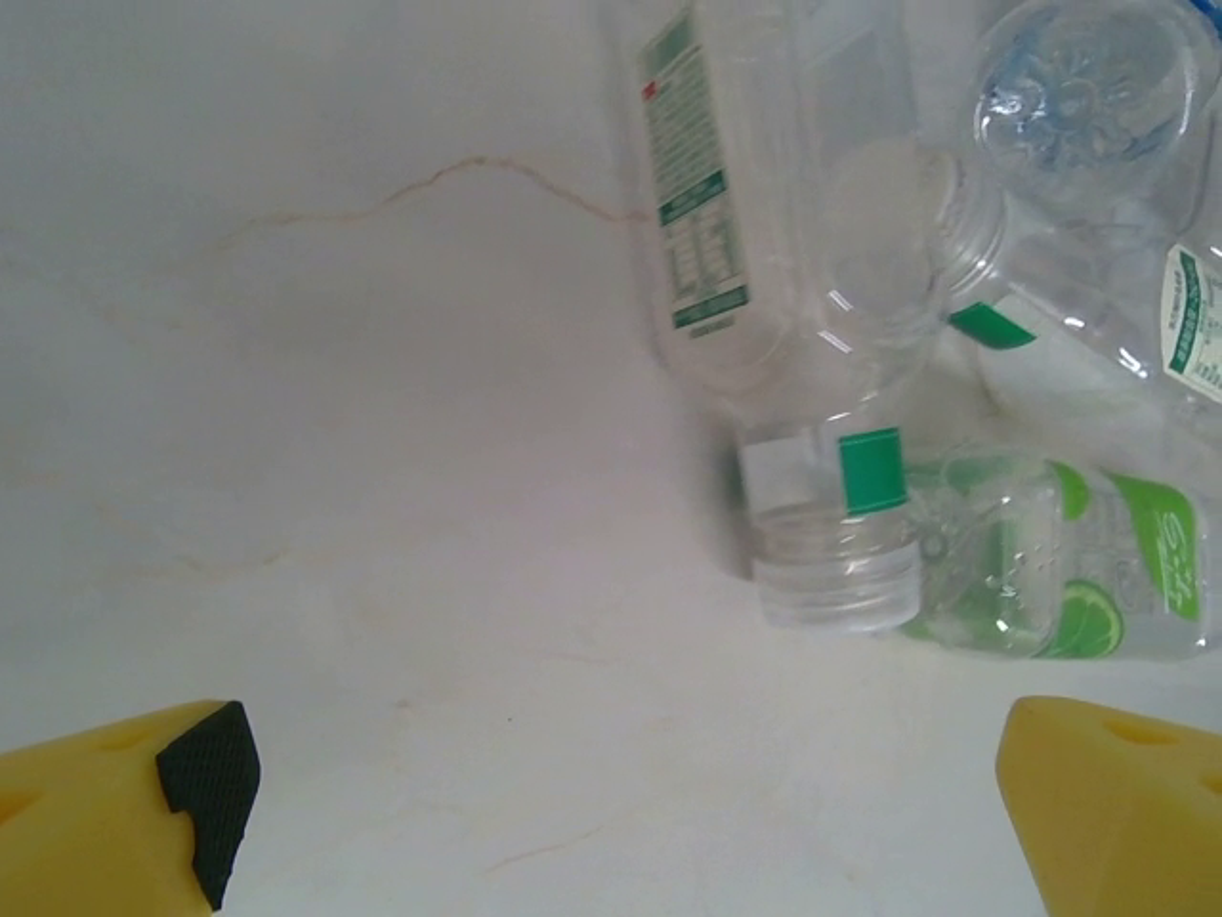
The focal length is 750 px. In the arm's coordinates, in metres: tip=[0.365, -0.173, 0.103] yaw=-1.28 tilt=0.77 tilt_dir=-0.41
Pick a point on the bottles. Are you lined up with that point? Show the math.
Bottles: at (821, 325)
Where the gripper would land if lowered straight down: (424, 655)
Offset right in the image ≈ 0.071 m
Offset up in the image ≈ 0.070 m
Image right, in the arm's axes = (cos(yaw), sin(yaw)) = (cos(-1.28), sin(-1.28)) = (0.287, -0.958)
Image up, in the arm's axes = (-sin(yaw), cos(yaw)) = (0.958, 0.287)
Move = offset right · image right + offset up · image up = 0.071 · (0.287, -0.958) + 0.070 · (0.958, 0.287) = (0.087, -0.048) m
New position = tip + move = (0.365, -0.173) + (0.087, -0.048) = (0.452, -0.221) m
Length of the move = √(0.087² + (-0.048)²) = 0.099 m
Lined up (within 0.02 m)? 0.099 ≥ 0.02, so no
